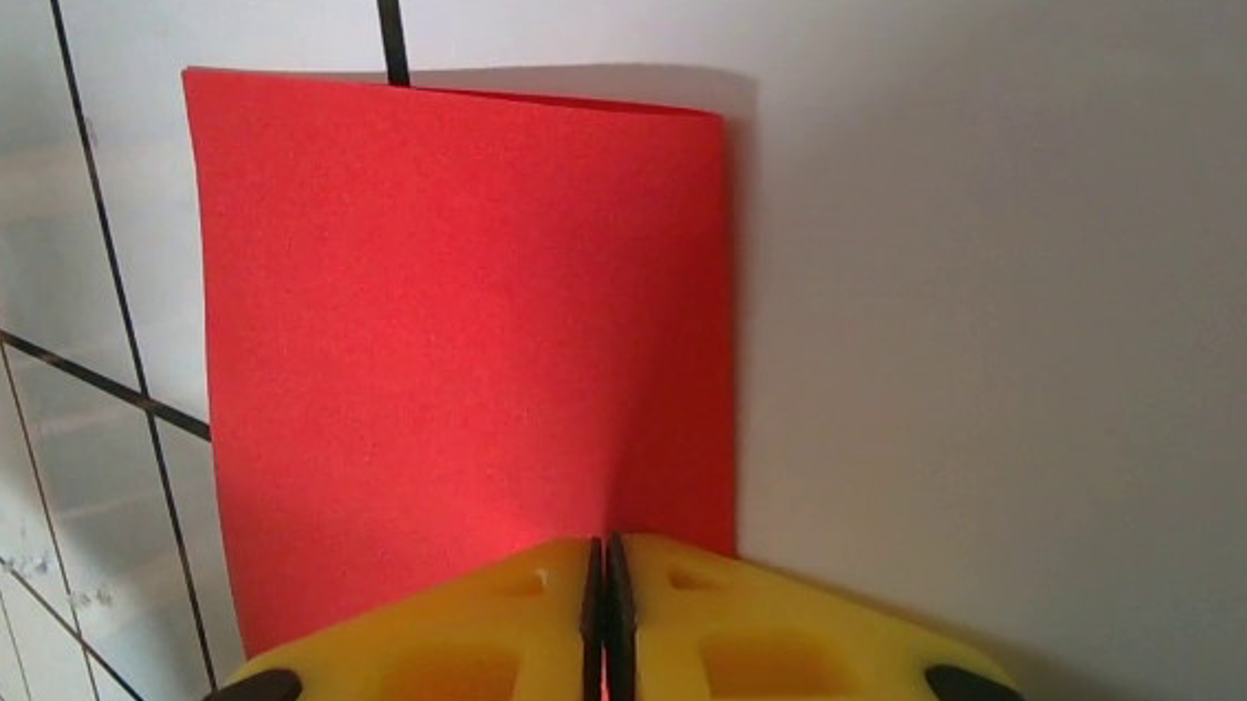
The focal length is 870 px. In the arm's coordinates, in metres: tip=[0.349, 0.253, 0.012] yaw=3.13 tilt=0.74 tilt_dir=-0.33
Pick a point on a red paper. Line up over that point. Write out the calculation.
Red paper: at (472, 303)
Where the gripper would land: (620, 573)
Gap right in the image: about -0.019 m
Gap up in the image: about 0.027 m
Image right, in the arm's axes = (cos(yaw), sin(yaw)) = (cos(3.13), sin(3.13)) = (-1.000, 0.012)
Image up, in the arm's axes = (-sin(yaw), cos(yaw)) = (-0.012, -1.000)
Move = gap right * image right + gap up * image up = -0.019 * (-1.000, 0.012) + 0.027 * (-0.012, -1.000) = (0.019, -0.027) m
Goal = tip + move = (0.349, 0.253) + (0.019, -0.027) = (0.368, 0.226) m
Length of the move = sqrt(0.019^2 + (-0.027)^2) = 0.033 m
Lined up before moving (within 0.02 m)? 0.033 >= 0.02, so no
